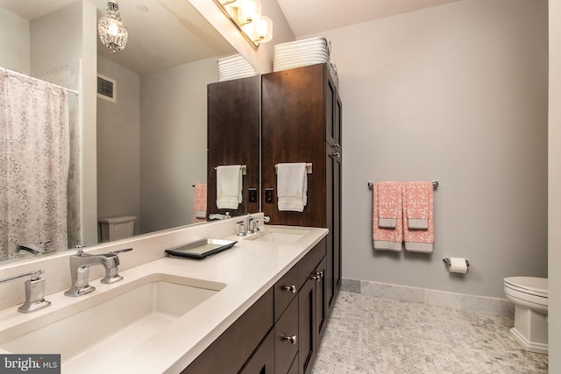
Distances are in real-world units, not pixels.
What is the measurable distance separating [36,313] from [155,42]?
1.02 metres

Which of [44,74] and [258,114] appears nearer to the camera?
[44,74]

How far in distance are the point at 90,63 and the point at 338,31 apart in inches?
96.1

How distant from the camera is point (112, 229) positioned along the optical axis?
86 cm

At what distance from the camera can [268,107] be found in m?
1.94

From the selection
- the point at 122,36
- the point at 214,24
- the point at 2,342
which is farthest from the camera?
the point at 214,24

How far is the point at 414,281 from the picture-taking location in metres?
2.30

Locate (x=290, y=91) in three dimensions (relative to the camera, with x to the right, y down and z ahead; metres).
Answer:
(0.08, -0.73, 1.87)

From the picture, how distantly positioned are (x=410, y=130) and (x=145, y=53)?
2.20 m

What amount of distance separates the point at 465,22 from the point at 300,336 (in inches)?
111

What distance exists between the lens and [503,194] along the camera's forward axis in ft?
6.79

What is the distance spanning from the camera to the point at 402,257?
2334 millimetres

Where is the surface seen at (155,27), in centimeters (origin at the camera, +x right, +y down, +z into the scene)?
(-53, -68, 104)

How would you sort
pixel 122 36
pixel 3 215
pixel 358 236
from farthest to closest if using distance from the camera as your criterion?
1. pixel 358 236
2. pixel 122 36
3. pixel 3 215

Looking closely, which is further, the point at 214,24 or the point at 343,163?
the point at 343,163

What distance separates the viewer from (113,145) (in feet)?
2.86

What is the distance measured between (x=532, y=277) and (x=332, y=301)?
1578 millimetres

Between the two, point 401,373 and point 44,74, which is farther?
point 401,373

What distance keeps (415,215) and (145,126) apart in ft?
7.18

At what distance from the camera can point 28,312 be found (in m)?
0.54

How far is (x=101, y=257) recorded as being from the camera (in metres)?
0.67

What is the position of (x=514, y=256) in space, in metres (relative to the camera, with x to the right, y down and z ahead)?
(1.96, 0.58, 2.04)

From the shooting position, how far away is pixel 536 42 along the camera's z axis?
1992 millimetres
